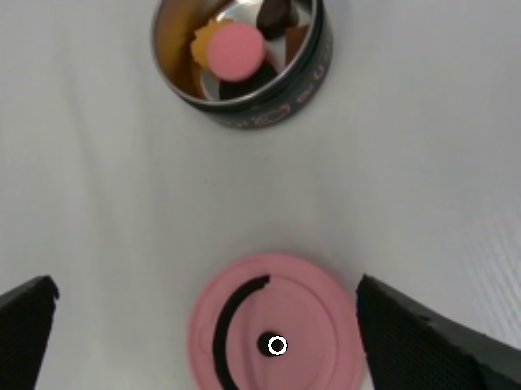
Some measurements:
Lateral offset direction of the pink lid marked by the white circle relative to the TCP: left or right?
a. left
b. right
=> b. right
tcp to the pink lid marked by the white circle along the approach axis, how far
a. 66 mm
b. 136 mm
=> a. 66 mm
